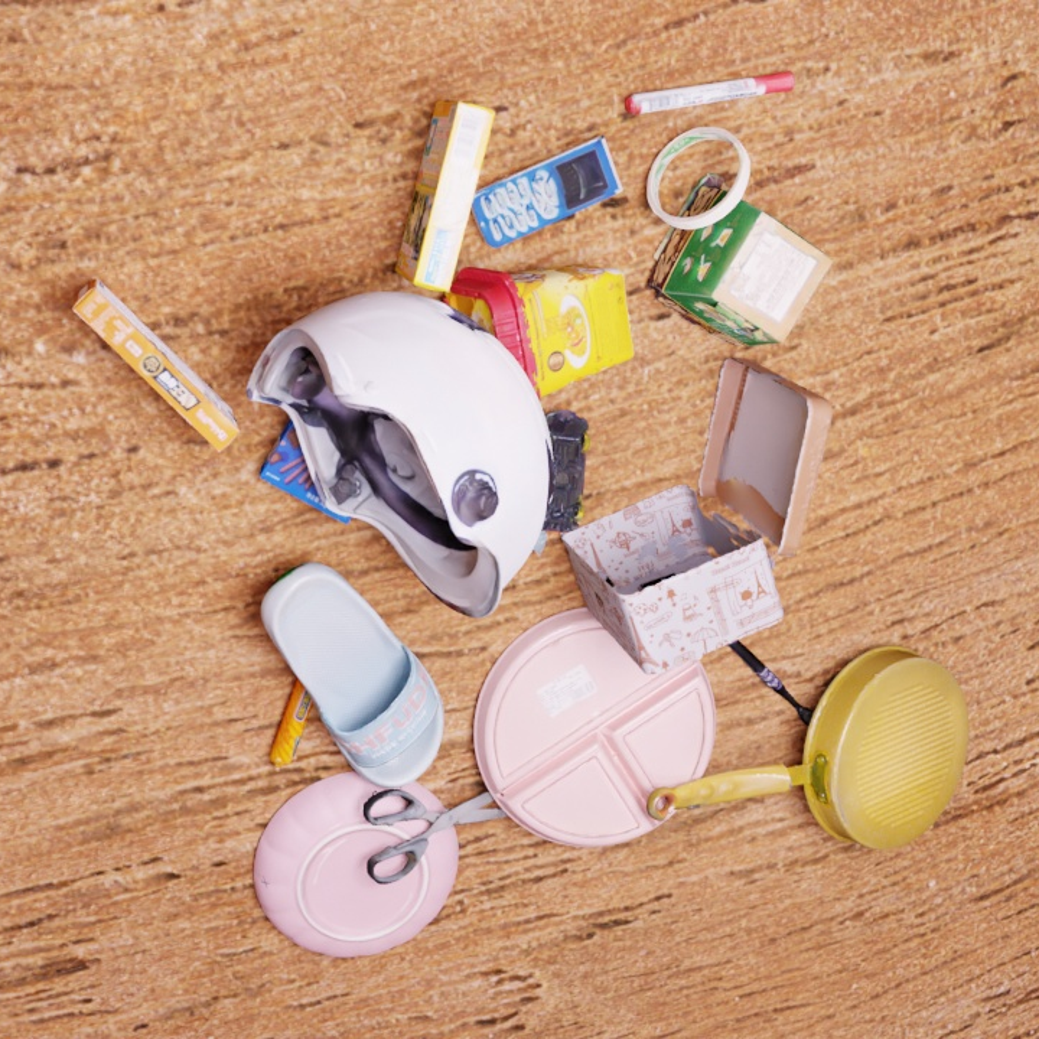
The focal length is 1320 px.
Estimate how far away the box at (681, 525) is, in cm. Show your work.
Edge pixels: (829, 403), (615, 637)
Actual size ≈ 26.7 cm
Apparent size = √((829 - 615)² + (637 - 403)²) = 317 px
Depth = focal length · actual size / apparent size = 1320 · 26.7 / 317 = 111.2 cm
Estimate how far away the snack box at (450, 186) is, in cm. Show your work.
Edge pixels: (466, 102), (420, 288)
Actual size ≈ 14.9 cm
Apparent size = √((466 - 420)² + (288 - 102)²) = 192 px
Depth = focal length · actual size / apparent size = 1320 · 14.9 / 192 = 102.4 cm
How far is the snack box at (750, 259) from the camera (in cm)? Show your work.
Edge pixels: (669, 228), (797, 319)
Actual size ≈ 13.0 cm
Apparent size = √((797 - 669)² + (319 - 228)²) = 157 px
Depth = focal length · actual size / apparent size = 1320 · 13.0 / 157 = 109.3 cm
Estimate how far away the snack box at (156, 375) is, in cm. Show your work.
Edge pixels: (81, 291), (234, 439)
Actual size ≈ 16.4 cm
Apparent size = √((234 - 81)² + (439 - 291)²) = 213 px
Depth = focal length · actual size / apparent size = 1320 · 16.4 / 213 = 101.6 cm
